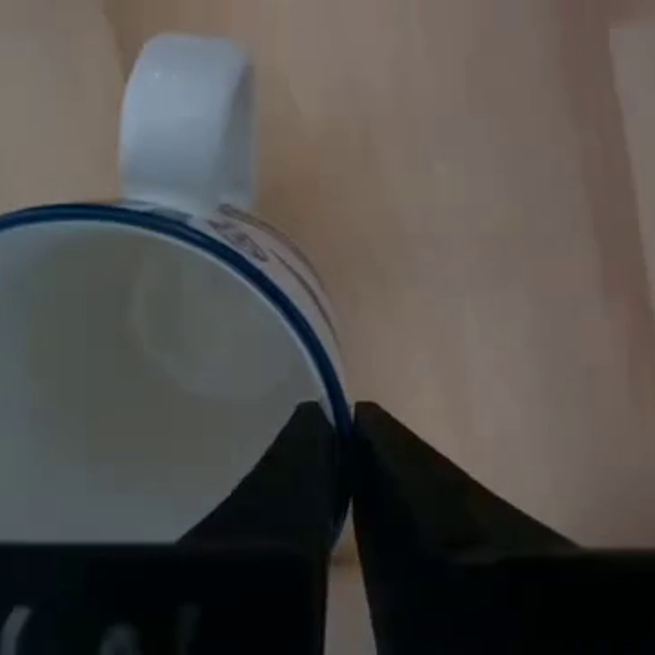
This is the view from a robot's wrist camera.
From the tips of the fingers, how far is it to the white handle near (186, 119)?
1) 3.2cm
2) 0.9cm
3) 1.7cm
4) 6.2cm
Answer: 4)
